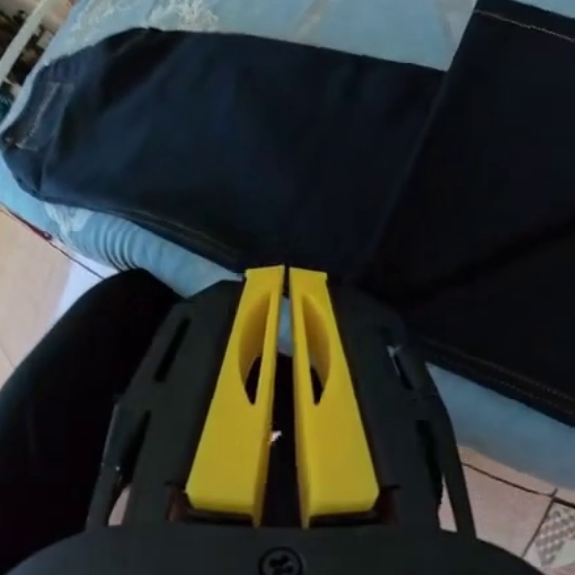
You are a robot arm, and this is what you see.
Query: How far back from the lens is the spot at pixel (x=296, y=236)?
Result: 28.4 centimetres
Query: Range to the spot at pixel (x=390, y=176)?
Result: 26.2 centimetres
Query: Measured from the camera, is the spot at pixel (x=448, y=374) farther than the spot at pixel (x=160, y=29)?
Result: no
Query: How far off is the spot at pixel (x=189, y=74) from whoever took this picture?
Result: 39.5 centimetres
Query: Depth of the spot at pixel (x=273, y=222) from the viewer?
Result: 29.6 centimetres
